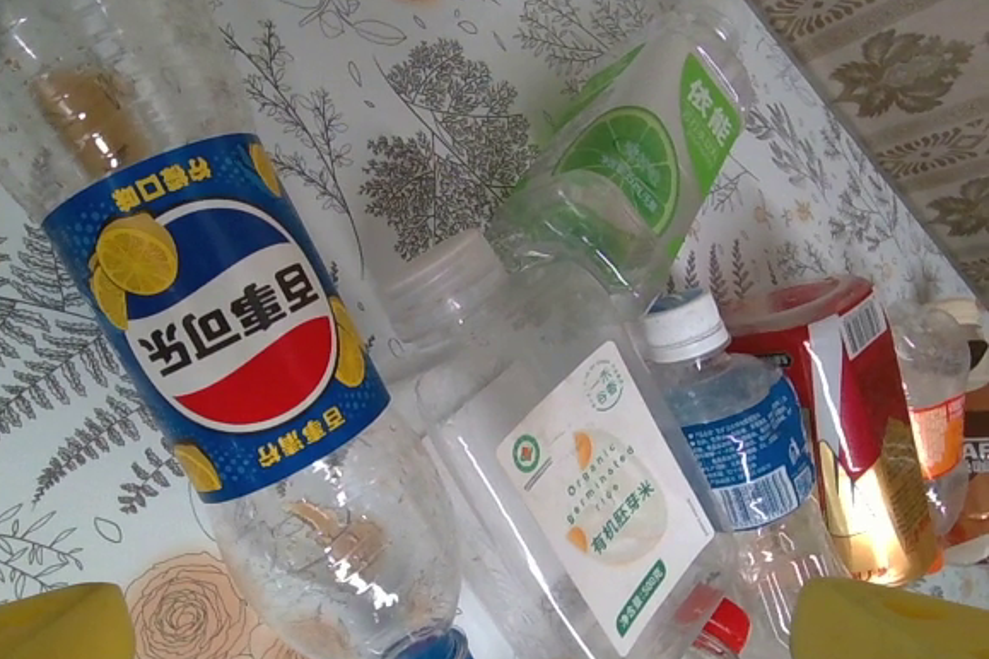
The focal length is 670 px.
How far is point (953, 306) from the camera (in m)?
0.418
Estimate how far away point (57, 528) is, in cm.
18.0
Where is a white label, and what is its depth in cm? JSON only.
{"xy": [596, 473], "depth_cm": 21.7}
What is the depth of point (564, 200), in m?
0.222
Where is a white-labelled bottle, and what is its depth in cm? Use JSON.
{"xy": [535, 391], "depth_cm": 20.4}
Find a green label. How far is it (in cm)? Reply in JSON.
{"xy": [656, 576], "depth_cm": 22.8}
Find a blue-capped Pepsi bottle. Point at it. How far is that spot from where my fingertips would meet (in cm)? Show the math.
Where the fingertips would meet: pixel (461, 611), depth ≈ 9.4 cm
Blue-capped Pepsi bottle: pixel (87, 75), depth ≈ 14.1 cm
Forward = object depth - fingertip depth = 14.1 - 9.4 = 4.7 cm
Right of the fingertips ≈ -7.9 cm
Down from the fingertips ≈ -9.7 cm
Distance = √(forward² + right² + down²) = √(4.7² + (-7.9)² + (-9.7)²) = 13.4 cm
